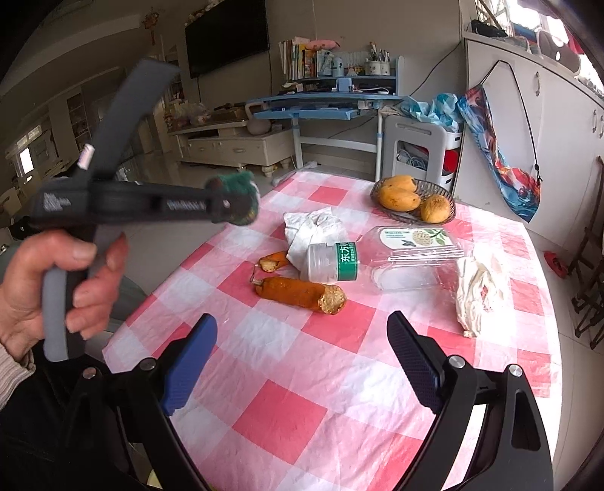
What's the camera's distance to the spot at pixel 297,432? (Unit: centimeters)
~13.8 centimeters

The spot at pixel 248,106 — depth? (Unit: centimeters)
~134.0 centimeters

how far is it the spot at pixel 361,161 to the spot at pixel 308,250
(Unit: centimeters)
~147.5 centimeters

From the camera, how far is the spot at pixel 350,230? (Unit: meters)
~0.325 meters

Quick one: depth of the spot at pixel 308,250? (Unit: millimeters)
~226 millimeters

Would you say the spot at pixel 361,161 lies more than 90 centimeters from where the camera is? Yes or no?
yes

